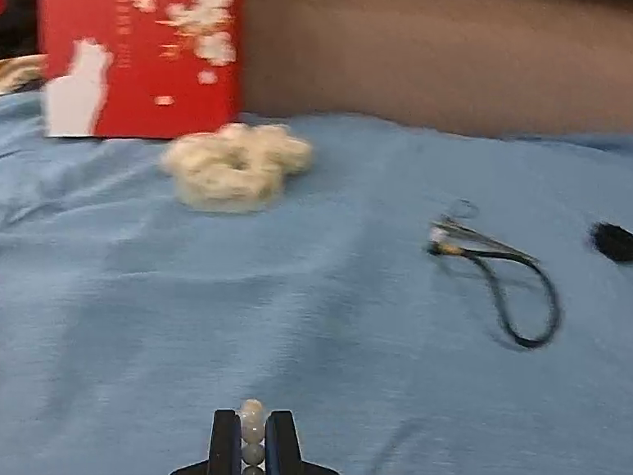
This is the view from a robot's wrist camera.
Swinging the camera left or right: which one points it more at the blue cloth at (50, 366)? left
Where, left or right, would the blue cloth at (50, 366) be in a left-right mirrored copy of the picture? right
